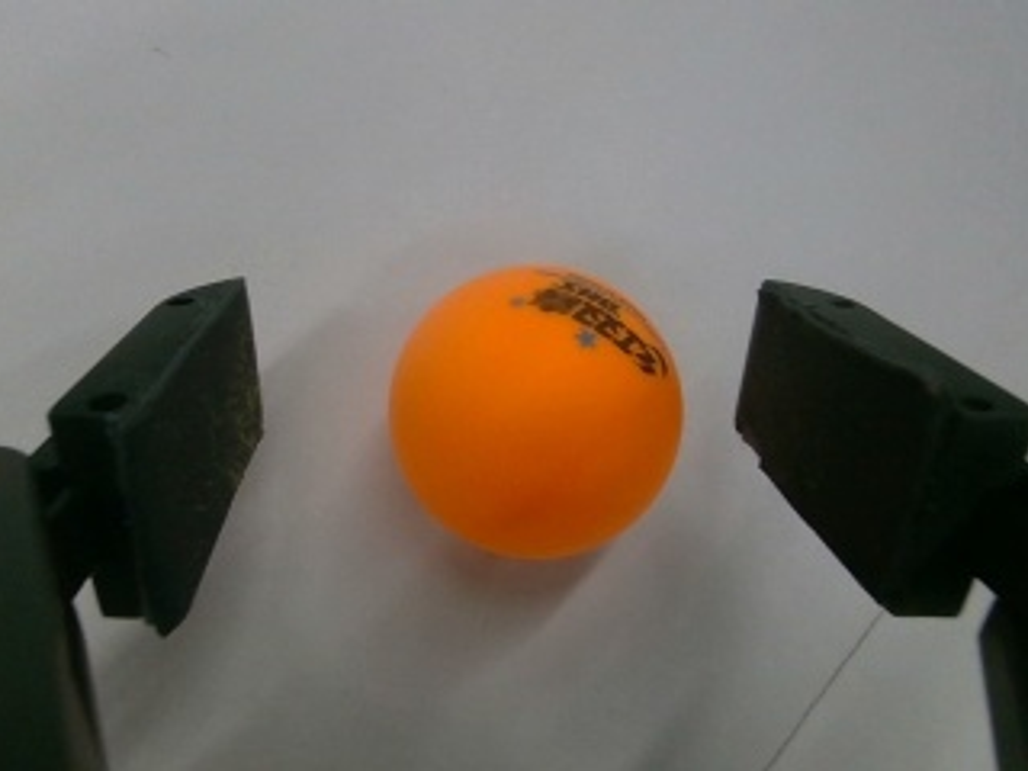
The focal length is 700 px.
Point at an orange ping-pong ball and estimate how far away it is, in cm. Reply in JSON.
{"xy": [538, 416], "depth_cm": 8.1}
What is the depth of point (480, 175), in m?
0.131
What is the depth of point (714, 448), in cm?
12.3
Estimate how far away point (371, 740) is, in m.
0.100
